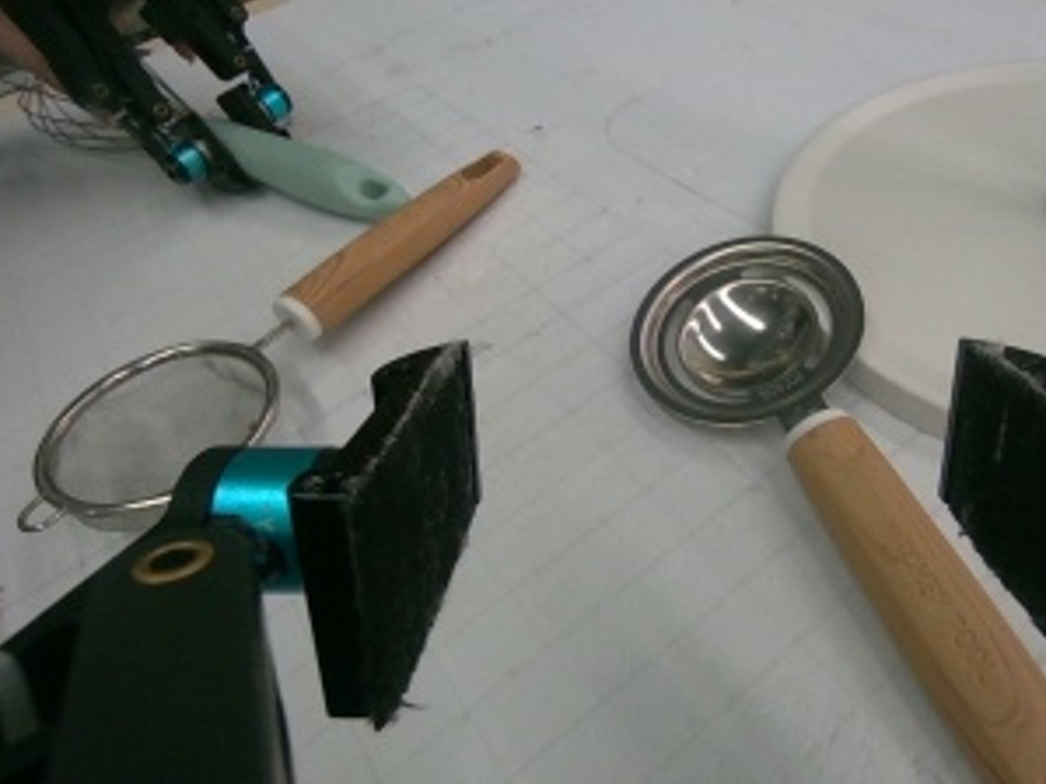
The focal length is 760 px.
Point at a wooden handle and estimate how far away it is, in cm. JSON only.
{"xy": [1016, 729], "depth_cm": 14.8}
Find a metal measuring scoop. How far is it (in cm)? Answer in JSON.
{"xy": [750, 323], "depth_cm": 24.0}
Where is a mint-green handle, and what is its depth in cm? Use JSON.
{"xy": [316, 176], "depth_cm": 32.7}
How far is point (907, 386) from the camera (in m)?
0.22
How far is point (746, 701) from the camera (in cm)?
17.4
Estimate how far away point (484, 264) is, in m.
0.30
